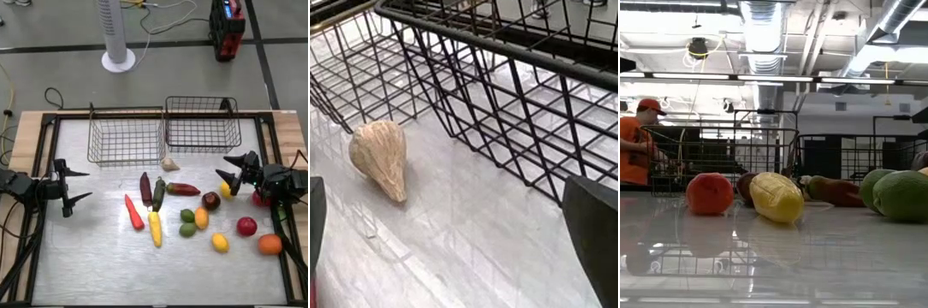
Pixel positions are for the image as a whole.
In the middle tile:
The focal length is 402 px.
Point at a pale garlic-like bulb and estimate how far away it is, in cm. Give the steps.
Position in the image: (379, 159)
Edge pixels: (351, 162), (405, 160)
Size in the image = √((405 − 351)² + (162 − 160)²) = 54 px
Real size ≈ 4.3 cm
Depth = focal length × real size ÷ size in the image = 402 × 4.3 ÷ 54 = 32.0 cm
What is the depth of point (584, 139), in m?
0.303
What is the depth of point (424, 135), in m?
0.352
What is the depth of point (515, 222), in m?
0.254
